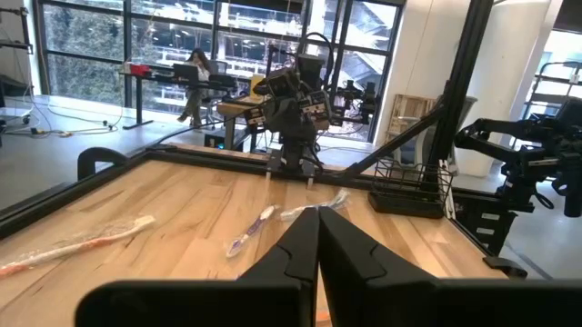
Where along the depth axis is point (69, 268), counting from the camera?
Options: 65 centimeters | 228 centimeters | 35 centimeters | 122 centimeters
35 centimeters

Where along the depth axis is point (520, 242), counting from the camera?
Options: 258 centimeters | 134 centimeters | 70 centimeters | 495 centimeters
258 centimeters

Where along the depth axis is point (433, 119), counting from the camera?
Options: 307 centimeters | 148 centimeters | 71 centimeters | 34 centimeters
71 centimeters

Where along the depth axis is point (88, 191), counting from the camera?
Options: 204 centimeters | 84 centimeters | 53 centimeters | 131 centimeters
53 centimeters

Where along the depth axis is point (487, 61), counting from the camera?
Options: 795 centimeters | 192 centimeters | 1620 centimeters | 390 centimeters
390 centimeters

